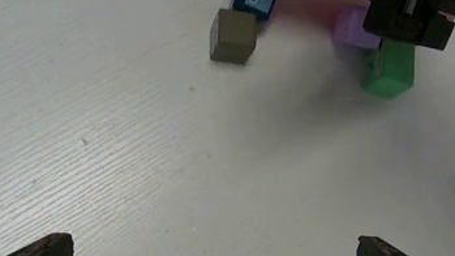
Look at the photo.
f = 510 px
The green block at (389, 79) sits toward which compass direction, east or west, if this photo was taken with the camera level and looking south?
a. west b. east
a.
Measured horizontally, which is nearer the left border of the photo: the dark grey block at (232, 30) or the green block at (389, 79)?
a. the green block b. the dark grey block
b.
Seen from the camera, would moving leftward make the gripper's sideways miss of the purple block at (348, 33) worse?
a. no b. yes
b.
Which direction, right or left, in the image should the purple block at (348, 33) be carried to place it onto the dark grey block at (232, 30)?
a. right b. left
b.
